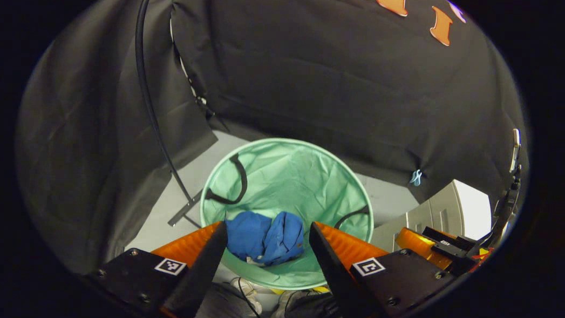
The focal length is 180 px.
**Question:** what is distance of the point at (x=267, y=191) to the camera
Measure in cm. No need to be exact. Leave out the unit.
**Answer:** 59

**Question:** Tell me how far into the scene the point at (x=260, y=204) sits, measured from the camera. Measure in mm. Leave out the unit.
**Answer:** 657

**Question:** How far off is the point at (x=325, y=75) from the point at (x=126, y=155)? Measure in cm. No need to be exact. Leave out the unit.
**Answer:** 101

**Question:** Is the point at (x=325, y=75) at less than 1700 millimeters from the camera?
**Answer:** Yes.

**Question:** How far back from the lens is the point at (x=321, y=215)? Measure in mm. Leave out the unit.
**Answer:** 546

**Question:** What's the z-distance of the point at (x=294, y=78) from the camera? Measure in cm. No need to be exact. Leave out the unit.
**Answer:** 74

